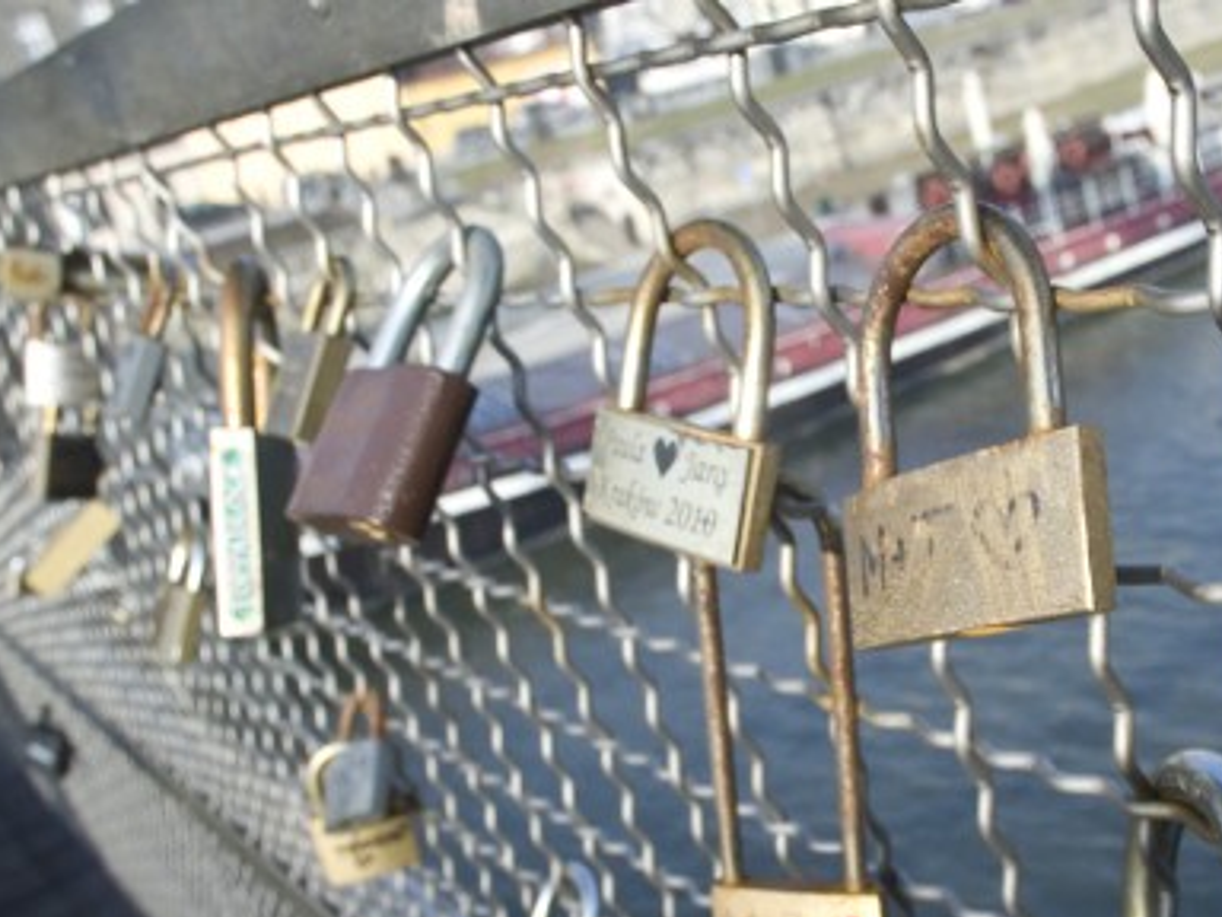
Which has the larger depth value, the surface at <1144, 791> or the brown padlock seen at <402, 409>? The brown padlock seen at <402, 409>
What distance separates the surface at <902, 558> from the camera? 346 mm
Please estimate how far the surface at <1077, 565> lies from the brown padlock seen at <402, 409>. 203 mm
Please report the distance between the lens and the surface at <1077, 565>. 315 mm
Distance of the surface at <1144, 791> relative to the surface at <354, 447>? 200 mm
